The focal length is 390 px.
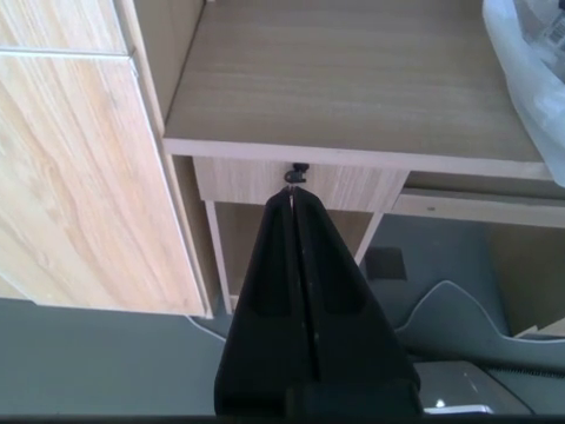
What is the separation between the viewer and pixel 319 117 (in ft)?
1.581

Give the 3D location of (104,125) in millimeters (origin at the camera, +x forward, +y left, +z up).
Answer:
(424, 204, 99)

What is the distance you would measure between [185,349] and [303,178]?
0.685 meters

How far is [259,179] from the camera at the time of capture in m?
0.518

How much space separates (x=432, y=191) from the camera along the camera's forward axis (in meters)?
0.548

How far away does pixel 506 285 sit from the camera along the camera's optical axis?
43.01 inches

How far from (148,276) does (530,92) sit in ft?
2.220

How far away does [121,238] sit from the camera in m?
0.630

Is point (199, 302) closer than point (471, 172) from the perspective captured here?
No

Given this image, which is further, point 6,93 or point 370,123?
point 370,123

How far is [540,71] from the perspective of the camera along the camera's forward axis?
430mm

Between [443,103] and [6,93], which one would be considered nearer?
[6,93]

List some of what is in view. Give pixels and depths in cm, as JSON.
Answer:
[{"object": "counter", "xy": [349, 150], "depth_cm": 45.5}, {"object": "small drawer", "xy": [371, 186], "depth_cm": 52.2}]

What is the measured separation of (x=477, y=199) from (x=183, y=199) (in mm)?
413

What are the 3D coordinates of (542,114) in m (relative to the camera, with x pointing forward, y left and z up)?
(0.440, -0.281, 0.106)

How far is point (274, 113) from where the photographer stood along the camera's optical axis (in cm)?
48.0

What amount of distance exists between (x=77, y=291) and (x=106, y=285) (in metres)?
0.090

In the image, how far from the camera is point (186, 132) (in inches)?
17.77
